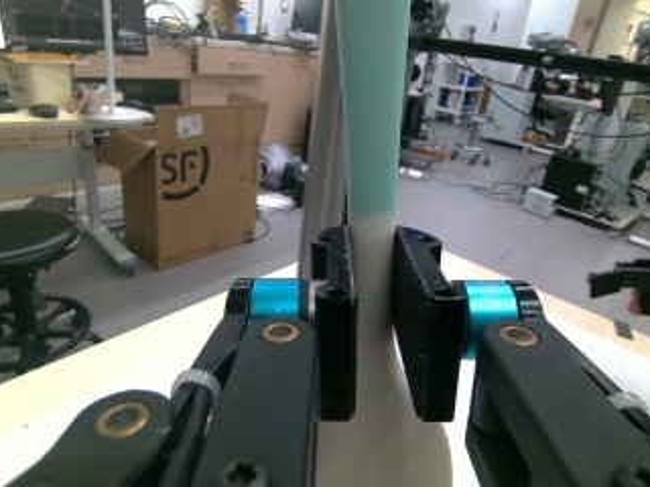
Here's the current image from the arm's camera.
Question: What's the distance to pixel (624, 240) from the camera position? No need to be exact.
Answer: 2.9 m

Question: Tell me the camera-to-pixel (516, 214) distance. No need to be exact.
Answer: 3.1 m

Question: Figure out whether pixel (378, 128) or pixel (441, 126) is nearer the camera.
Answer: Pixel (378, 128)

